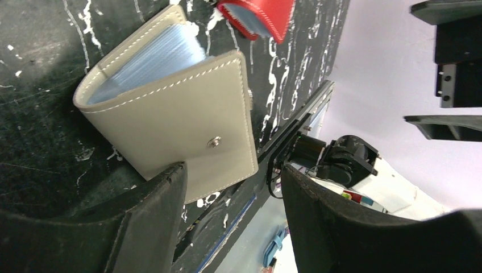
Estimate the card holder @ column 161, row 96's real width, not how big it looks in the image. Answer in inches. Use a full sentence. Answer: The width of the card holder @ column 161, row 96 is 4.4 in.
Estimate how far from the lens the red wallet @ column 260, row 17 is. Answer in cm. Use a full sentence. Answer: Seen from the camera, the red wallet @ column 260, row 17 lies at a depth of 16.4 cm.
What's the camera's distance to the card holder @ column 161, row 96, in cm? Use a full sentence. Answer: The distance between the lens and the card holder @ column 161, row 96 is 10.8 cm.
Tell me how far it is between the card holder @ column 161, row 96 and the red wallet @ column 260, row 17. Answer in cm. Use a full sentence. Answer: Going straight from the card holder @ column 161, row 96 to the red wallet @ column 260, row 17 covers 9.7 cm.
